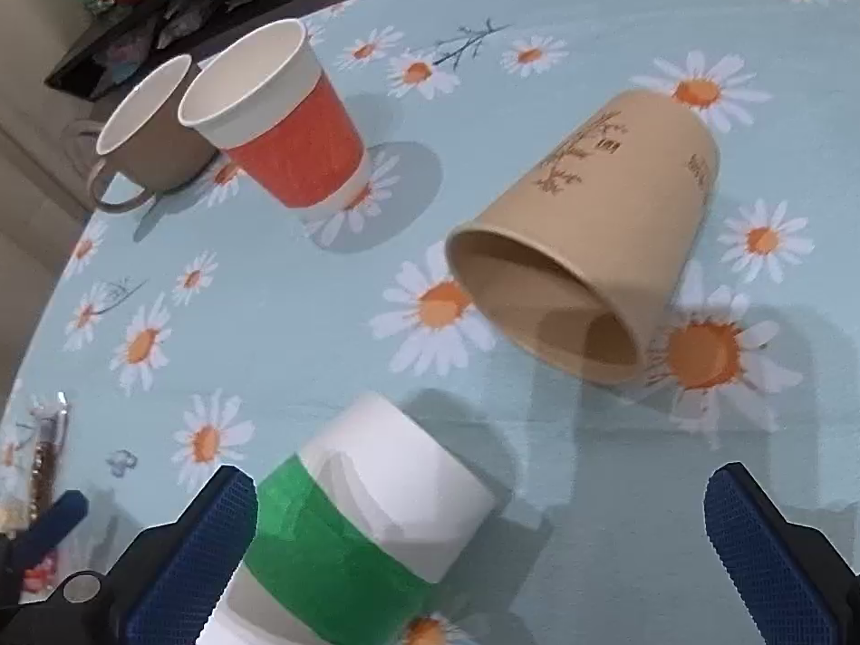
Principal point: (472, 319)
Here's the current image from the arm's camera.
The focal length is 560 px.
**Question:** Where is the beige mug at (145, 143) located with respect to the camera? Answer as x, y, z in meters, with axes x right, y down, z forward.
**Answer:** [-0.226, -0.118, 0.324]

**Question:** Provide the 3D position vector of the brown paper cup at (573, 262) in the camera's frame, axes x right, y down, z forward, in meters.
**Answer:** [0.025, -0.013, 0.137]

